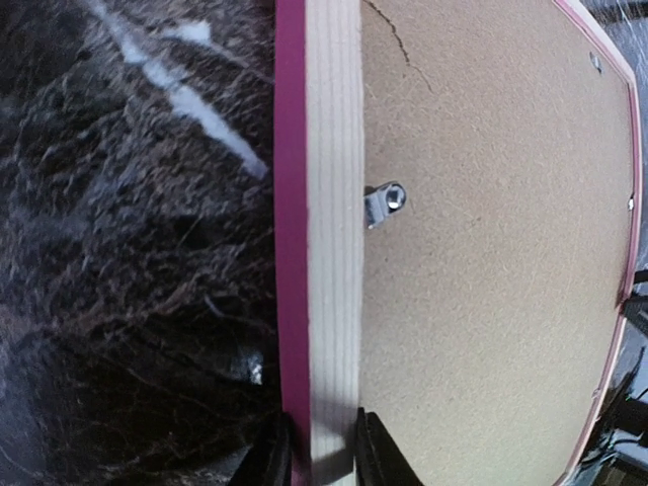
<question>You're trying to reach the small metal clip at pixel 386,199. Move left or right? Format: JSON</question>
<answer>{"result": "right"}</answer>
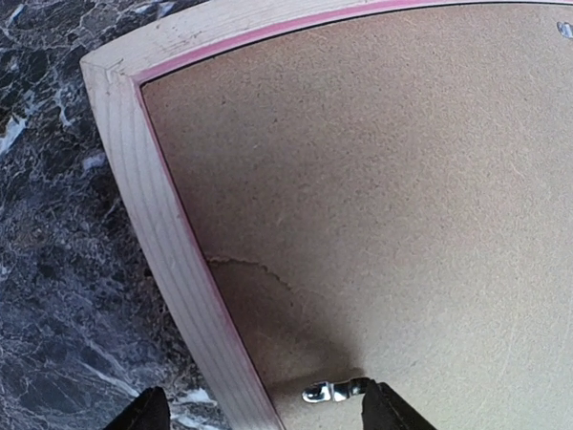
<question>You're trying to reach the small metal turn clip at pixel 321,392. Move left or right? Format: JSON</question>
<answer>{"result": "right"}</answer>
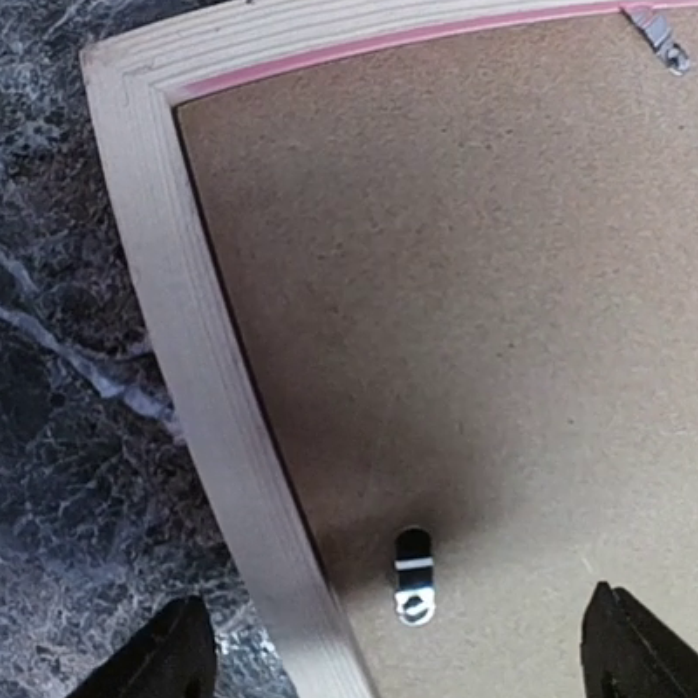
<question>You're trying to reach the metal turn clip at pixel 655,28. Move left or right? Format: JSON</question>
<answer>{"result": "right"}</answer>
